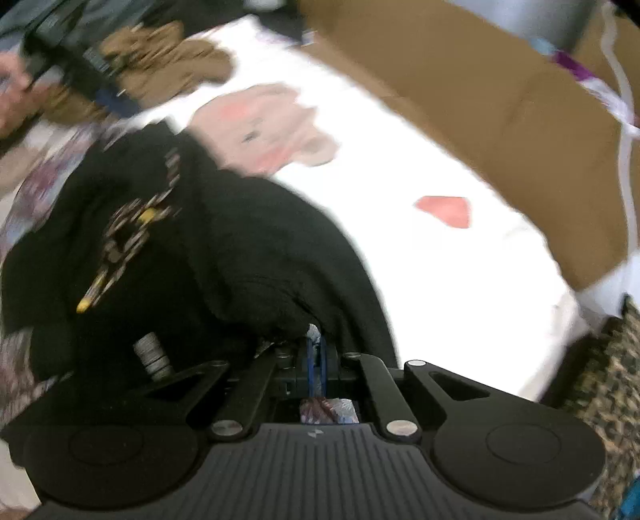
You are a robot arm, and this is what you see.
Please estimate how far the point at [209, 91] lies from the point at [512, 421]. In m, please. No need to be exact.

That's roughly 0.48 meters.

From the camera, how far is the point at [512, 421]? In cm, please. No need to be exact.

It's roughly 5 centimeters from the lens.

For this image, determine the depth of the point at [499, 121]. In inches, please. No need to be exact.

About 13 inches.

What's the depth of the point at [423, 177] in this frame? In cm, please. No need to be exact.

Close to 33 centimeters.

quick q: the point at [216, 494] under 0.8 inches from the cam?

no

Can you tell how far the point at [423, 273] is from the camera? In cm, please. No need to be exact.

The camera is 27 centimeters from the point at [423, 273].

